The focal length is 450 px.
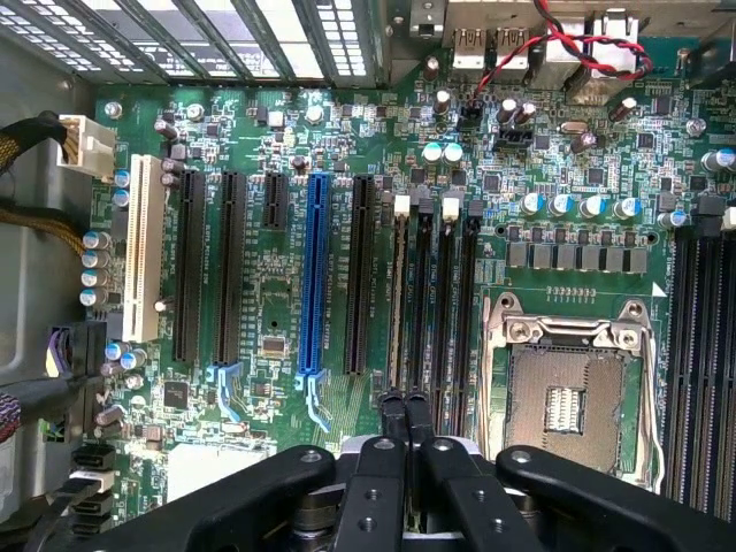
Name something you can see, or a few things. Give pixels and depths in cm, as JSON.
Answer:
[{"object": "empty CPU socket", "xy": [570, 396], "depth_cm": 20.2}, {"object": "ram", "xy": [399, 300], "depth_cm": 20.6}]

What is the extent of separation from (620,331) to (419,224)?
3.93 inches

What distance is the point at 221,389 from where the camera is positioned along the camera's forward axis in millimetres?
202

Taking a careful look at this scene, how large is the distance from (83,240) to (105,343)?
51 mm

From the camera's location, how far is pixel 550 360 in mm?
202

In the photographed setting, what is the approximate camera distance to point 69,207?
8.56 inches

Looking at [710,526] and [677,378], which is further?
[677,378]

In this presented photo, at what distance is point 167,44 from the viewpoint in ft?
0.596

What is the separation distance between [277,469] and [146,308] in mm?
142

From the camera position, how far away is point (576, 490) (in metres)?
0.089

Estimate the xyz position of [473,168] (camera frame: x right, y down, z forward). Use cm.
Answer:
(4.9, -5.2, 20.7)

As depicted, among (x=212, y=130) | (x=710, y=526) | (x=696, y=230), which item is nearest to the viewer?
(x=710, y=526)

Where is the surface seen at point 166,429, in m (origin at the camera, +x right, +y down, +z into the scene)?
(-0.099, 0.073, 0.221)

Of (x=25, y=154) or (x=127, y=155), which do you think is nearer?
(x=25, y=154)

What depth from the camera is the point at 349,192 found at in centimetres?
21.2

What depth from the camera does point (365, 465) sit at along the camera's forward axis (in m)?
0.100

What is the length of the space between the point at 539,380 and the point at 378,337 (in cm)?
7.5

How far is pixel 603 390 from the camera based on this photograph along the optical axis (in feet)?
0.658
